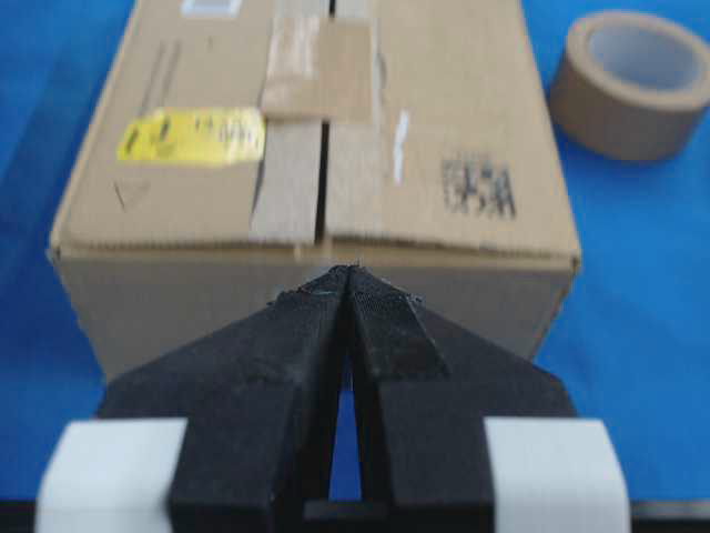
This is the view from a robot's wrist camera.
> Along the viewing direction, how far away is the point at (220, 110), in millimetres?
around 311 millimetres
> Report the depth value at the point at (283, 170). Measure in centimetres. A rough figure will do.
around 29 centimetres
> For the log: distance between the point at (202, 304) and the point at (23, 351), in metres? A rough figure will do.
around 0.12 metres
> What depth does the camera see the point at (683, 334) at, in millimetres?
around 377 millimetres
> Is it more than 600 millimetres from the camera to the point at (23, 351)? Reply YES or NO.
NO
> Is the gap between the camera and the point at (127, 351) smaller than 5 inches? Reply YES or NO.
NO
